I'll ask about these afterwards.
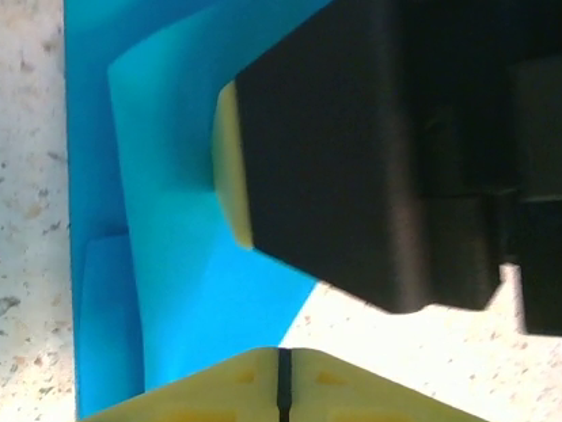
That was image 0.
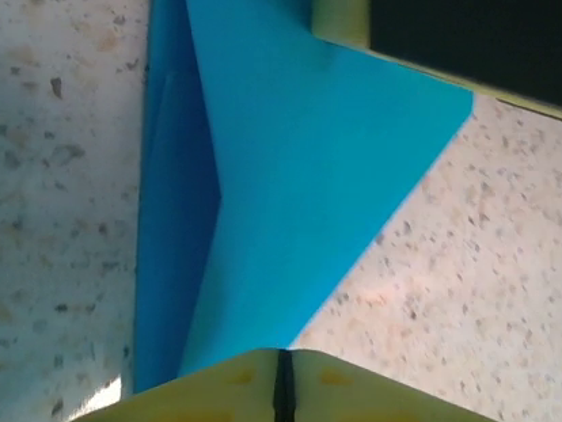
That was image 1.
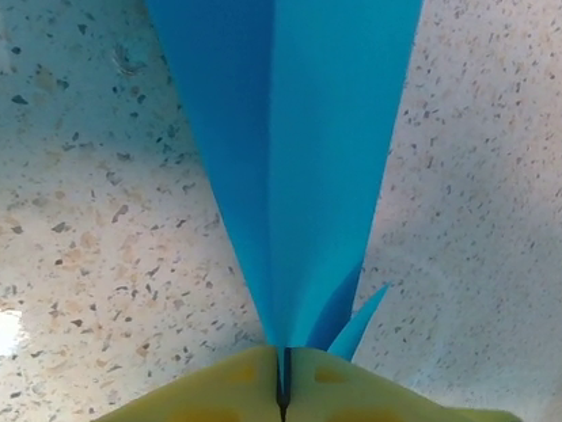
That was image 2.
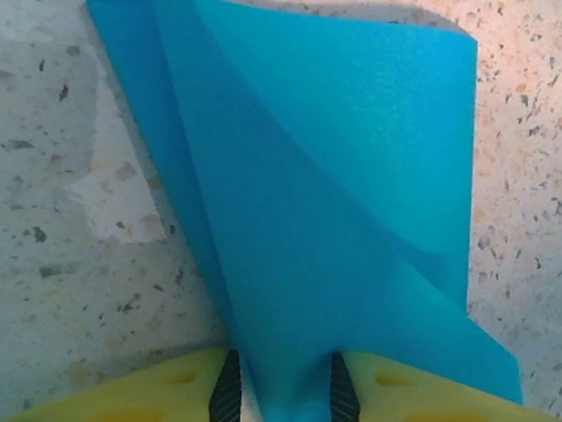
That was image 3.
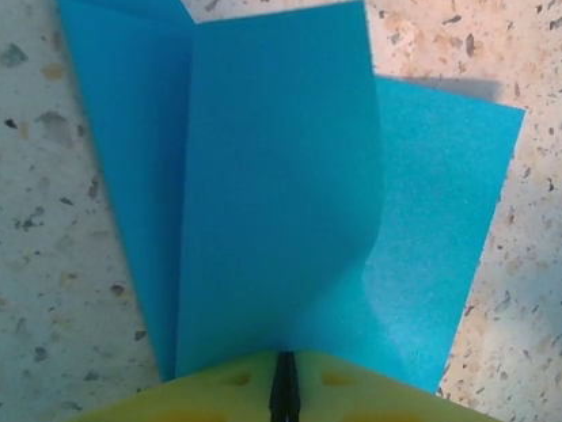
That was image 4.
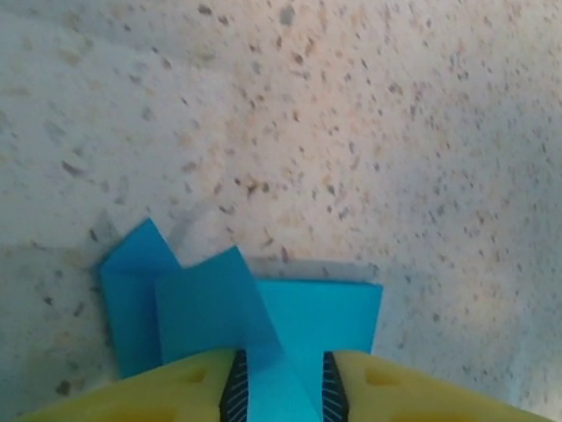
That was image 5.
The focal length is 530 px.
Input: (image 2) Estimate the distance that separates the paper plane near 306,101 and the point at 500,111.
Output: 0.12 metres
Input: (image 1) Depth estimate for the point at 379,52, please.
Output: 0.08 metres
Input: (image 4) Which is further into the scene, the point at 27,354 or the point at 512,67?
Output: the point at 512,67
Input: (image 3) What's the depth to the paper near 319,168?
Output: 0.10 metres
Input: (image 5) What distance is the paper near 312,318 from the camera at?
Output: 0.13 metres
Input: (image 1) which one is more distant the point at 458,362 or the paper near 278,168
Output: the point at 458,362
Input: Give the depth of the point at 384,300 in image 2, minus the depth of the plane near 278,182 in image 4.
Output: 0.14 metres
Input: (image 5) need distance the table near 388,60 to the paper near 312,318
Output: 0.07 metres
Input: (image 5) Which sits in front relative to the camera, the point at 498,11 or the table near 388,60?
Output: the table near 388,60
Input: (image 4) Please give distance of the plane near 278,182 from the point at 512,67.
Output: 0.05 metres
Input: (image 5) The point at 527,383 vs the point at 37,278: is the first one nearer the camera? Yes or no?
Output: no
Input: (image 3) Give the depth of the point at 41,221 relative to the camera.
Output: 0.08 metres
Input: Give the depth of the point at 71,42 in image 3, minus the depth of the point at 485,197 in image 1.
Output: -0.08 metres
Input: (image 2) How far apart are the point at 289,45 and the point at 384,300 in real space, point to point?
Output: 0.13 metres
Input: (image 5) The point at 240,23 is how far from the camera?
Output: 0.11 metres
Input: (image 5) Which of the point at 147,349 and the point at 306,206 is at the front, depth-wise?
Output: the point at 147,349
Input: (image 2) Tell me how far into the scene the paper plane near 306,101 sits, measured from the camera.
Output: 0.13 metres
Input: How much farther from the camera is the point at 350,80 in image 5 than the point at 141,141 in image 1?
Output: 0.03 metres
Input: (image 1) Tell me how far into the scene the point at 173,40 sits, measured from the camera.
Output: 0.10 metres
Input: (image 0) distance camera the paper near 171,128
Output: 0.14 metres
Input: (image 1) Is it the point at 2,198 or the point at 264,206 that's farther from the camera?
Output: the point at 264,206
